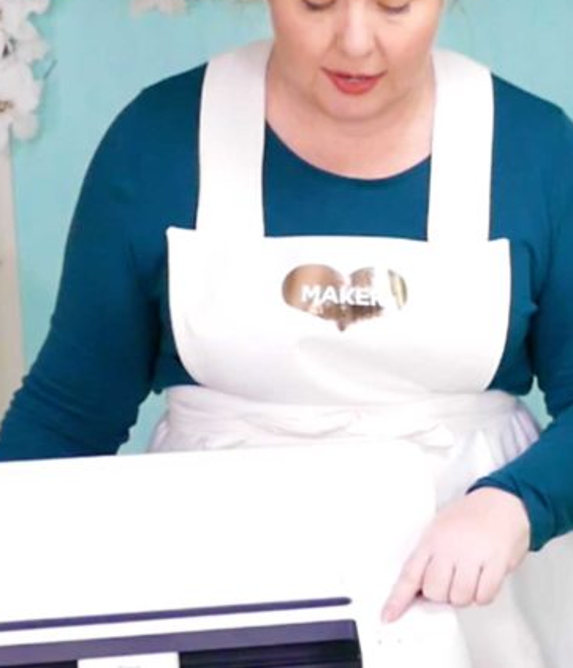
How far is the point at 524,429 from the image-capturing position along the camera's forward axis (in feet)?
6.06

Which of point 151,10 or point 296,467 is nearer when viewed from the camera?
point 296,467

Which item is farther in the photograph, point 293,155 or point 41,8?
point 41,8

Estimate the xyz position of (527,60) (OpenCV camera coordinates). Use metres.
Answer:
(0.32, -0.36, 2.50)

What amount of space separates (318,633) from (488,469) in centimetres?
58

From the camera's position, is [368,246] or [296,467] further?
[368,246]

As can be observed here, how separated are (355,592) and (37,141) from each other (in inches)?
56.1

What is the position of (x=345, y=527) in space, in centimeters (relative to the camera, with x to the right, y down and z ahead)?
(4, 13, 132)

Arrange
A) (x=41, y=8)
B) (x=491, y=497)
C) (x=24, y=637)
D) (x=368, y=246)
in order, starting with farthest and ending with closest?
1. (x=41, y=8)
2. (x=368, y=246)
3. (x=491, y=497)
4. (x=24, y=637)

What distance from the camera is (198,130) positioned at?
1.79 metres

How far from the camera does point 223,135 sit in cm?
179

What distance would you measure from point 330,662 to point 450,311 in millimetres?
548

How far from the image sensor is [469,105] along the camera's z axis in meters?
1.78

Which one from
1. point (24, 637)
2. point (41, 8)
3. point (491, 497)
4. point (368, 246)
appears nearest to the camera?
point (24, 637)

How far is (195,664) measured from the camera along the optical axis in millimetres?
1241

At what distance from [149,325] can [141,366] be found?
0.14 ft

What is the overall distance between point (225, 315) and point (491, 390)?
0.92 feet

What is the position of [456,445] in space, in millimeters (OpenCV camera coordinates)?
(160, 105, 1788)

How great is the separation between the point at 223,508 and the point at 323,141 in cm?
55

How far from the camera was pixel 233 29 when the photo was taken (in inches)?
98.9

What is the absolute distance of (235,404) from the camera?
182 centimetres

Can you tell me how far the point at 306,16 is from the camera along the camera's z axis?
63.3 inches

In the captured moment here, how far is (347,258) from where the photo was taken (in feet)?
5.67
